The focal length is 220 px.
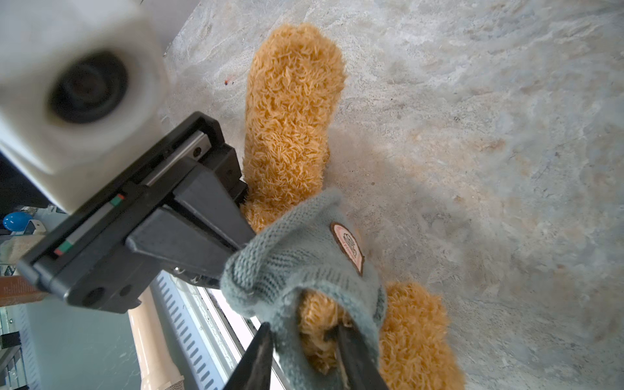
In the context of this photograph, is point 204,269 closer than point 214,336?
Yes

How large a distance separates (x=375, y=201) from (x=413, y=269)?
0.260ft

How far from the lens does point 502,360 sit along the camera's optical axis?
199 mm

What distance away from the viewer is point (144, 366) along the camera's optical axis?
0.29 meters

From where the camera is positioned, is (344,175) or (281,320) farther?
(344,175)

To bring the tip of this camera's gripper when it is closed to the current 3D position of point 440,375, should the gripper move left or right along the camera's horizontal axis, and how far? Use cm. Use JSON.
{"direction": "right", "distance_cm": 8.0}

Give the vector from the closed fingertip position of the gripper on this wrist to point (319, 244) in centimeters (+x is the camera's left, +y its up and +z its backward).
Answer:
(-1.1, 3.4, -1.9)

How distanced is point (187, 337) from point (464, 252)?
367 millimetres

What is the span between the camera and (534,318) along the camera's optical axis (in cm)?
19.5

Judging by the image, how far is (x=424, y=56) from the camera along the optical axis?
0.866 ft

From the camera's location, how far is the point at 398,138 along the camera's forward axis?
26.1 centimetres

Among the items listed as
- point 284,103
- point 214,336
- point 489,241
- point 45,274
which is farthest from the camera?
point 214,336

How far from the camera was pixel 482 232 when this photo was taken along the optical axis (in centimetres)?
21.8

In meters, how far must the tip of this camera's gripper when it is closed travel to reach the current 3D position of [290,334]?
0.01

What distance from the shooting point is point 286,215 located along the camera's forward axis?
108 mm

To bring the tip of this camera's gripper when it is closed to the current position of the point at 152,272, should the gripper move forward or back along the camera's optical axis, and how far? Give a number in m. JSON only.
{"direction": "forward", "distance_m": 0.030}

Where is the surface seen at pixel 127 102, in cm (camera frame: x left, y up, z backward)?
(4.6, 2.7, -5.9)

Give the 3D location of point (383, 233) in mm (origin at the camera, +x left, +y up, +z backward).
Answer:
(-95, -26, -251)

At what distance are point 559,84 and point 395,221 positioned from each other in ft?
0.64

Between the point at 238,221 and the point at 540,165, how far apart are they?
28.3cm

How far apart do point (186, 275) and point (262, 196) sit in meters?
0.06

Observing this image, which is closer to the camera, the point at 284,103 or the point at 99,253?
the point at 99,253

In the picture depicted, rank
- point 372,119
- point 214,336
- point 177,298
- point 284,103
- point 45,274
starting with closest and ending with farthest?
point 45,274 → point 284,103 → point 372,119 → point 214,336 → point 177,298

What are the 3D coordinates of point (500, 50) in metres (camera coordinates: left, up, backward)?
(-0.214, 0.161, -0.236)

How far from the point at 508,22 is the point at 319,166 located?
279mm

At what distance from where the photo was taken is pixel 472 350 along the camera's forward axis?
0.680ft

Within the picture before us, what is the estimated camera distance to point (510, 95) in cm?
22.7
